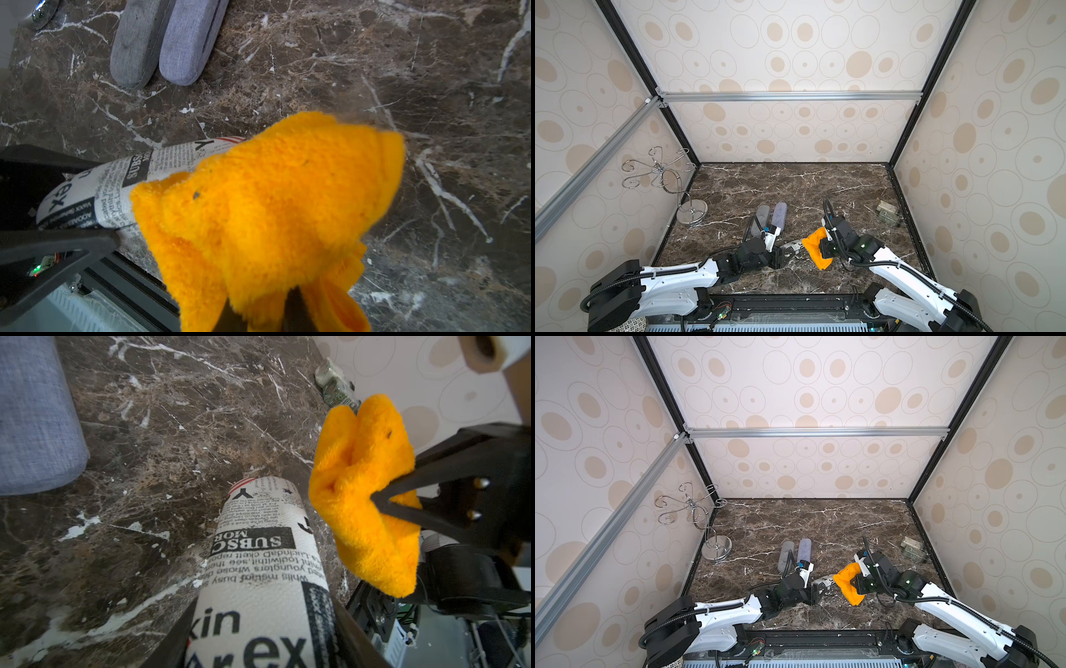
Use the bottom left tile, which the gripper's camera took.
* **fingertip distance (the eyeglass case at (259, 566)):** 2.7 centimeters.
